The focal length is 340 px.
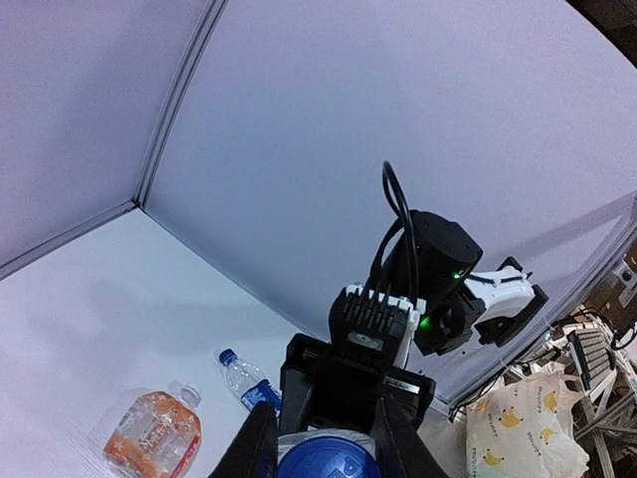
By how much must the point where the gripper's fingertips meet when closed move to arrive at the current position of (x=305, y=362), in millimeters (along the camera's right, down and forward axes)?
(-5, 36, 126)

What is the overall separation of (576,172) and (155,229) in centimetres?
97.2

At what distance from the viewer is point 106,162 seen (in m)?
0.648

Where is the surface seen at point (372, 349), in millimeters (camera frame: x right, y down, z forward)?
(34, 64, 180)

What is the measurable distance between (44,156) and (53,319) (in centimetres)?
29.1

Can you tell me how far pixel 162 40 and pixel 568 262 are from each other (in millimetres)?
974

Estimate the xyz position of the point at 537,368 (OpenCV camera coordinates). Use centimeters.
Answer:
(58.9, 35.2, 70.2)

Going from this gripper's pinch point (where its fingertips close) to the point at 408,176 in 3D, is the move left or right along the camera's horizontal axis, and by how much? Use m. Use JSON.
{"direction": "right", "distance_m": 0.190}

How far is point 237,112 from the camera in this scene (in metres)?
0.687

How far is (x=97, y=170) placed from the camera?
0.631 meters

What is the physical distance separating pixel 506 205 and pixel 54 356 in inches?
34.66

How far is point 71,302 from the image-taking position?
52.5 centimetres

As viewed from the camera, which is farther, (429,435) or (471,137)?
(429,435)

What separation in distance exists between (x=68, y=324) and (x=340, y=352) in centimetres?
55.0

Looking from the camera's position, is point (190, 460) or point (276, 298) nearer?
point (190, 460)

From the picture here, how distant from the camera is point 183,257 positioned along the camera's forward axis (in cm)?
78.2

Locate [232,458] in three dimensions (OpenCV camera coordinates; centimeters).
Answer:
(-1.8, 5.0, 6.3)

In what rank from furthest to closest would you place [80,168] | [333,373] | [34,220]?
[80,168], [34,220], [333,373]

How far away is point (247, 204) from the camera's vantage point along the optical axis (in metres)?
0.761

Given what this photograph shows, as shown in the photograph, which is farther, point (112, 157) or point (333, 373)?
point (112, 157)

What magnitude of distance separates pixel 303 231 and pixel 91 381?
1.716ft

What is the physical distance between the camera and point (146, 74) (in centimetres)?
58.8

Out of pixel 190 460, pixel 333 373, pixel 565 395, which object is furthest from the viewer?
pixel 565 395

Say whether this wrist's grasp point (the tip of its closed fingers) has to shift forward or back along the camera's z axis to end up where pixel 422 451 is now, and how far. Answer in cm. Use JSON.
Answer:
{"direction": "back", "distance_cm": 3.1}

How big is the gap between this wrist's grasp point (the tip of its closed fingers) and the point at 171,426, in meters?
0.452

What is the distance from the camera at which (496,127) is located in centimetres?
55.9

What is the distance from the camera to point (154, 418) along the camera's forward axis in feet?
1.362
